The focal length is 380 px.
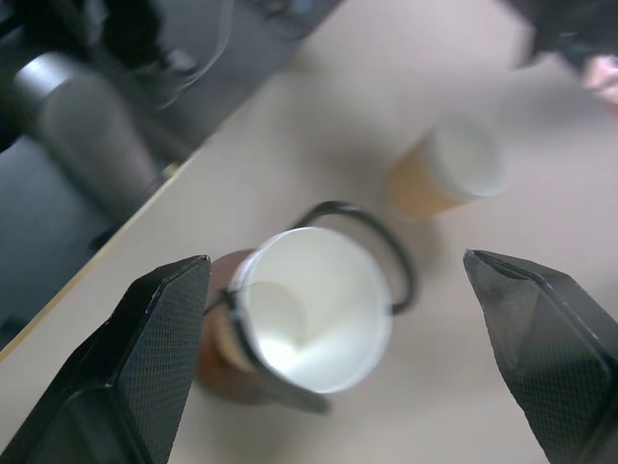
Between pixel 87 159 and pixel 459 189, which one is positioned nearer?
pixel 459 189

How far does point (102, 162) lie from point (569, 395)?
44.9 centimetres

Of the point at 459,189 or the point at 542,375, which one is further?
the point at 459,189

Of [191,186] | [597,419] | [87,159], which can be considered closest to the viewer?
[597,419]

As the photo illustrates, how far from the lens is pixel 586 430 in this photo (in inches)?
2.39

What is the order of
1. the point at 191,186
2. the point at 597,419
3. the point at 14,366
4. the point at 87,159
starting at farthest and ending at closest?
the point at 87,159 > the point at 191,186 > the point at 14,366 > the point at 597,419

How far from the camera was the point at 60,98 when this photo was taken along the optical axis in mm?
362

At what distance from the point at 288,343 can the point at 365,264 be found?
96 mm

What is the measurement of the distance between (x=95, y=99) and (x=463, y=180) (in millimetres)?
362

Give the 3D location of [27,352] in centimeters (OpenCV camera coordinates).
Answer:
(-15.9, 6.9, 21.7)

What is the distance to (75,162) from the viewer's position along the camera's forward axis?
0.396m

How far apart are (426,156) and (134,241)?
0.722 feet

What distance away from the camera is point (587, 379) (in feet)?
0.197

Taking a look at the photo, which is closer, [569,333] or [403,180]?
[569,333]

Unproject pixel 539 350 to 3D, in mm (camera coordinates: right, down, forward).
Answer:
(44, 22, 71)

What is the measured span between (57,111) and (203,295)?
1.196 ft

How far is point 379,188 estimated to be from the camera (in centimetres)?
34.8

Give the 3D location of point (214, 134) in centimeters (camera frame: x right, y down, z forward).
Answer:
(-7.1, -7.7, 30.2)

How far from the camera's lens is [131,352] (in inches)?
2.35

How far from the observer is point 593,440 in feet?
0.202

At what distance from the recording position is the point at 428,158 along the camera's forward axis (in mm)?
289

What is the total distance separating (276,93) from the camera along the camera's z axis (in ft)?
1.114
